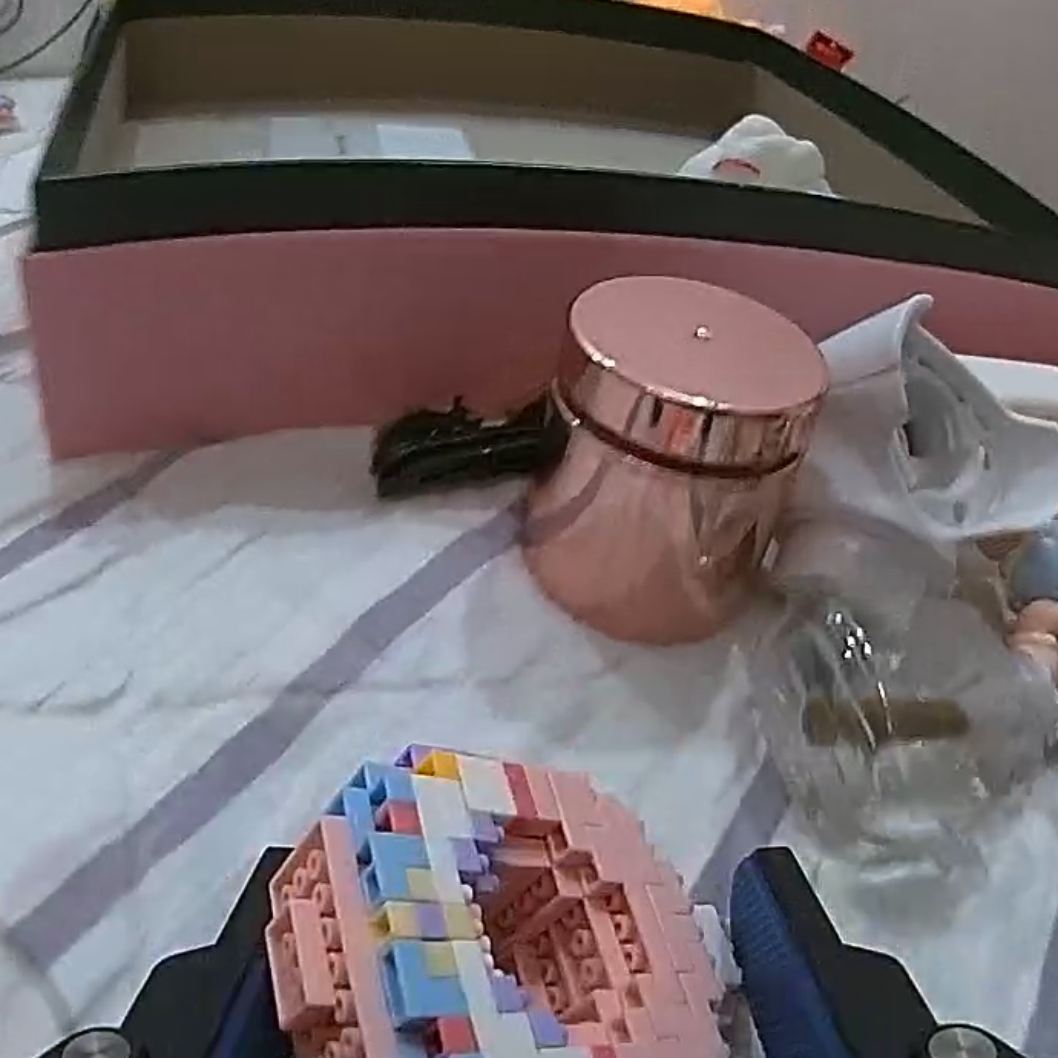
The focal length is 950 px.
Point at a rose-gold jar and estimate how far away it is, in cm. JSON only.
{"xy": [681, 390], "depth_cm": 13.8}
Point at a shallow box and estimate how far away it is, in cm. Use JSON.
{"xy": [315, 195], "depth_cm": 15.5}
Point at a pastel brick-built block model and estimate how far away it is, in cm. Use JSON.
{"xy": [494, 977], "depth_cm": 8.7}
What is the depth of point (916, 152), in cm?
29.1
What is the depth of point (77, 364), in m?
0.160
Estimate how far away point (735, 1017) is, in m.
0.115
